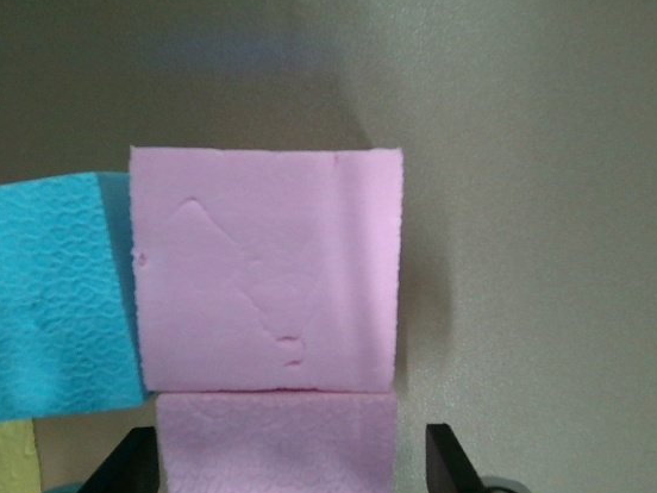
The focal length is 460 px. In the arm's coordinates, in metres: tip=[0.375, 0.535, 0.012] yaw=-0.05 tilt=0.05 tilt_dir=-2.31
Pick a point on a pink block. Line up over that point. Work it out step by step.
Pink block: at (276, 467)
Going straight down, the gripper lands at: (292, 431)
Error right in the image ≈ 0.000 m
Error up in the image ≈ 0.015 m, ignoring height (the point only appears below the landing spot because of the viewpoint)
Image right, in the arm's axes = (cos(yaw), sin(yaw)) = (cos(-0.05), sin(-0.05)) = (0.999, -0.050)
Image up, in the arm's axes = (-sin(yaw), cos(yaw)) = (0.050, 0.999)
Move = error right × image right + error up × image up = 0.000 × (0.999, -0.050) + 0.015 × (0.050, 0.999) = (0.001, 0.015) m
New position = tip + move = (0.375, 0.535) + (0.001, 0.015) = (0.376, 0.550) m
Length of the move = √(0.001² + 0.015²) = 0.015 m
Lined up before the move (within 0.02 m)? 0.015 < 0.02, so yes
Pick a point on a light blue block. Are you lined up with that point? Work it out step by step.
Light blue block: at (29, 299)
Going straight down, the gripper lands at: (292, 431)
Error right in the image ≈ -0.059 m
Error up in the image ≈ 0.060 m
Image right, in the arm's axes = (cos(yaw), sin(yaw)) = (cos(-0.05), sin(-0.05)) = (0.999, -0.050)
Image up, in the arm's axes = (-sin(yaw), cos(yaw)) = (0.050, 0.999)
Move = error right × image right + error up × image up = -0.059 × (0.999, -0.050) + 0.060 × (0.050, 0.999) = (-0.056, 0.063) m
New position = tip + move = (0.375, 0.535) + (-0.056, 0.063) = (0.319, 0.598) m
Length of the move = √((-0.056)² + 0.063²) = 0.084 m
Lined up (within 0.02 m)? 0.084 ≥ 0.02, so no
